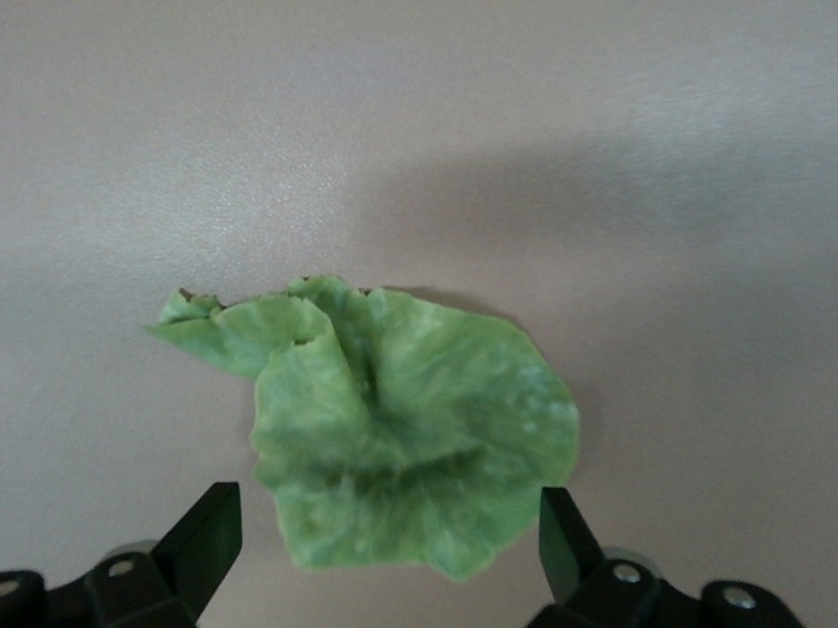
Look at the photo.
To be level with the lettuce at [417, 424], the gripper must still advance 14 mm.
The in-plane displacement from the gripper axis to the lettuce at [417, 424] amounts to 8 mm right and 25 mm up.
